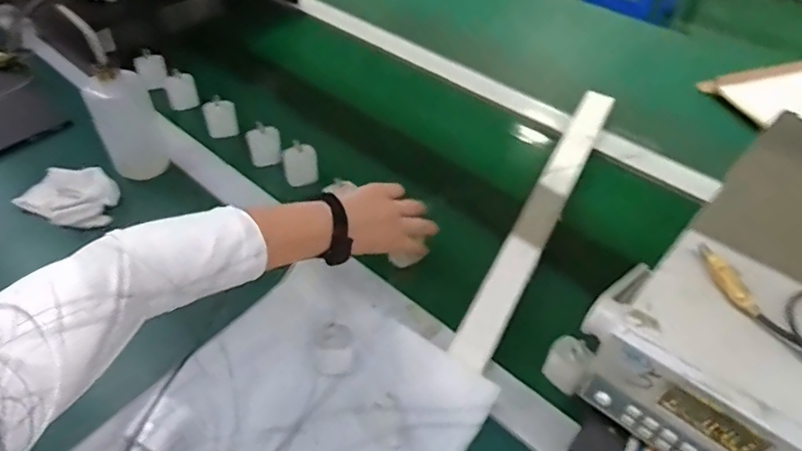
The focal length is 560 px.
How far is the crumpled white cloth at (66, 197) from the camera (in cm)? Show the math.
Edge pixels: (12, 200), (119, 200)
True span ≈ 14.2 cm
Apparent span = 119 − 12 = 107 px
Distance from the camera = focal length × true span ÷ apparent span = 560 × 14.2 ÷ 107 = 74.3 cm
